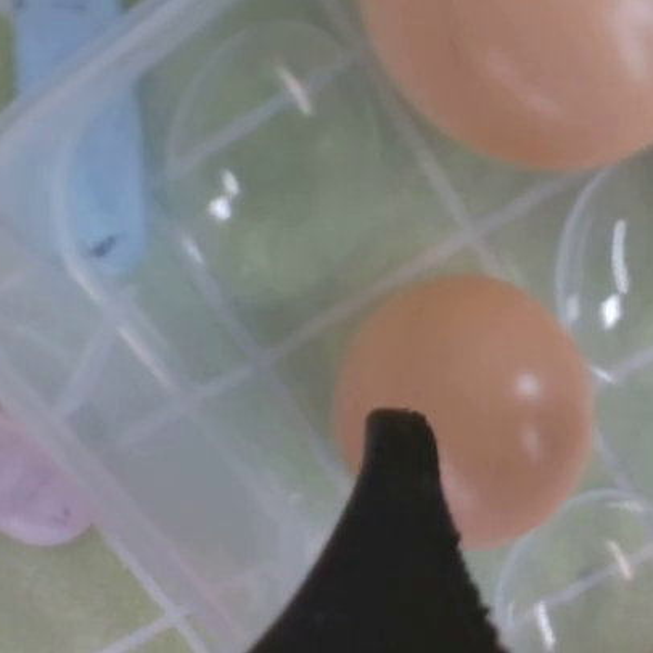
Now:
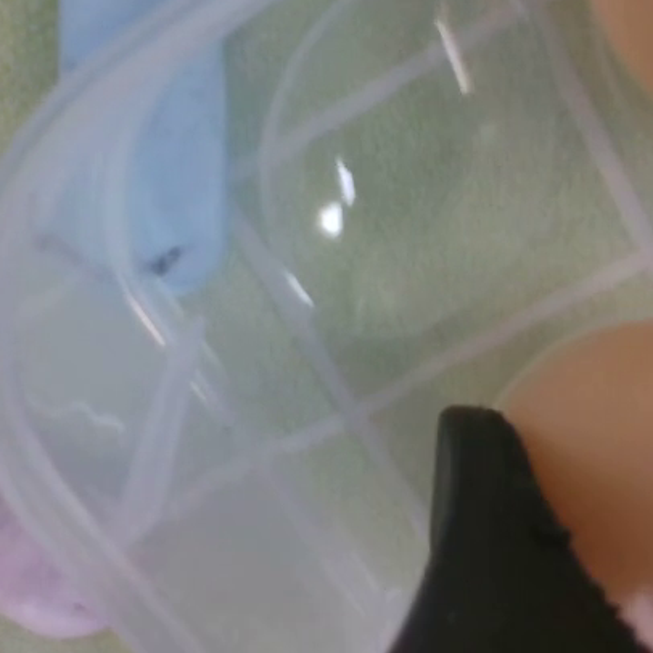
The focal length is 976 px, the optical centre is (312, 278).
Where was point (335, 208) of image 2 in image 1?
[227, 208]
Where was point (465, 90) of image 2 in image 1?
[317, 117]
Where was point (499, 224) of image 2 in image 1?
[352, 215]
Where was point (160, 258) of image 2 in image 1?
[100, 244]
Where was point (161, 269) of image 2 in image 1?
[101, 253]
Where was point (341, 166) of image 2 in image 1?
[229, 177]
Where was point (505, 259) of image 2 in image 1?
[359, 241]
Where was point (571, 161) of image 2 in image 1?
[401, 166]
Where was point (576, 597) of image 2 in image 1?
on the gripper
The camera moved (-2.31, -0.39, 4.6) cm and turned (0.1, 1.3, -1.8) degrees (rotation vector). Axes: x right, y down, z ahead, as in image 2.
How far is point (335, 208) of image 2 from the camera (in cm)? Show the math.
Match in image 1: (227, 208)
Lens distortion: small
With the camera's turn undone = (227, 208) rotated by (-0.1, -1.3, 1.8) degrees = (207, 207)
Shift in x = 207 - 335 = -128 px
Pixels from centre = 207 - 312 = -105 px
Depth = (focal length × move right - pixels from centre × move ahead) / shift = (976 × (-2.31) - (-105) × 4.6) / (-128) = (-2254.56 - (-483)) / (-128) = -1771.56 / (-128) = 13.8 cm
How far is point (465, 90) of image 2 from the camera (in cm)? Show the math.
Match in image 1: (317, 117)
Lens distortion: small
With the camera's turn undone = (317, 117) rotated by (-0.1, -1.3, 1.8) degrees = (300, 119)
Shift in x = 300 - 465 = -165 px
Pixels from centre = 300 - 312 = -12 px
Depth = (focal length × move right - pixels from centre × move ahead) / shift = (976 × (-2.31) - (-12) × 4.6) / (-165) = (-2254.56 - (-55.2)) / (-165) = -2199.36 / (-165) = 13.3 cm
